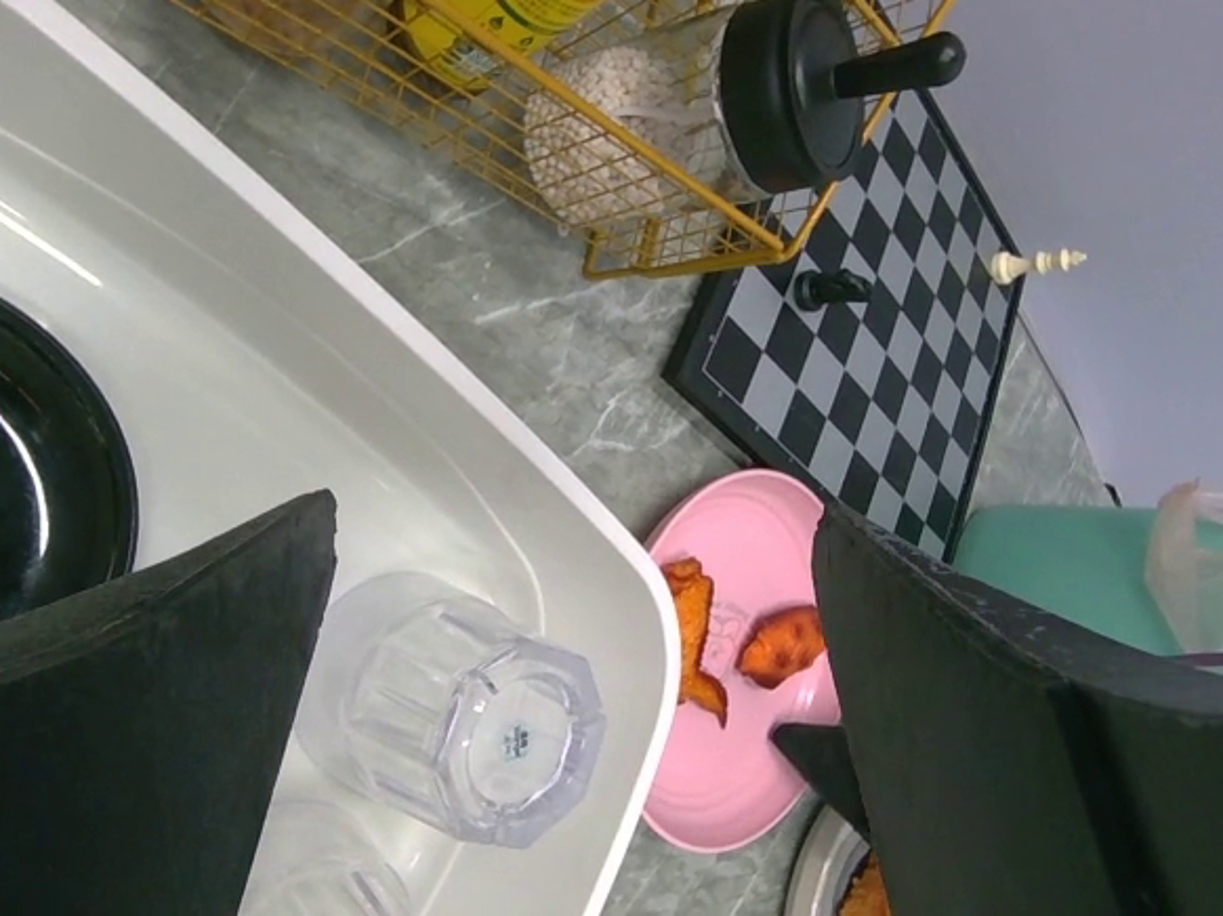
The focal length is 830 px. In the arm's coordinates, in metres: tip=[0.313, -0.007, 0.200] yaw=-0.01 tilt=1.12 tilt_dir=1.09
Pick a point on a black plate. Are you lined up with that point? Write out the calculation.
Black plate: pixel (34, 480)
Spot straight below the gripper: (228, 484)
Offset right in the picture ≈ -0.059 m
Offset up in the picture ≈ 0.002 m
Picture right, in the arm's axes = (cos(yaw), sin(yaw)) = (cos(-0.01), sin(-0.01)) = (1.000, -0.010)
Picture up, in the arm's axes = (-sin(yaw), cos(yaw)) = (0.010, 1.000)
Move = offset right × picture right + offset up × picture up = -0.059 × (1.000, -0.010) + 0.002 × (0.010, 1.000) = (-0.059, 0.003) m
Target = tip + move = (0.313, -0.007) + (-0.059, 0.003) = (0.254, -0.004) m
Length of the move = √((-0.059)² + 0.003²) = 0.059 m
Lined up (within 0.02 m)? 0.059 ≥ 0.02, so no
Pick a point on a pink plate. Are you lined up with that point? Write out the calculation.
Pink plate: pixel (721, 788)
Spot straight below the gripper: (228, 484)
Offset right in the picture ≈ 0.267 m
Offset up in the picture ≈ -0.171 m
Picture right, in the arm's axes = (cos(yaw), sin(yaw)) = (cos(-0.01), sin(-0.01)) = (1.000, -0.010)
Picture up, in the arm's axes = (-sin(yaw), cos(yaw)) = (0.010, 1.000)
Move = offset right × picture right + offset up × picture up = 0.267 × (1.000, -0.010) + (-0.171) × (0.010, 1.000) = (0.265, -0.174) m
Target = tip + move = (0.313, -0.007) + (0.265, -0.174) = (0.578, -0.181) m
Length of the move = √(0.265² + (-0.174)²) = 0.317 m
Lined up (within 0.02 m)? 0.317 ≥ 0.02, so no
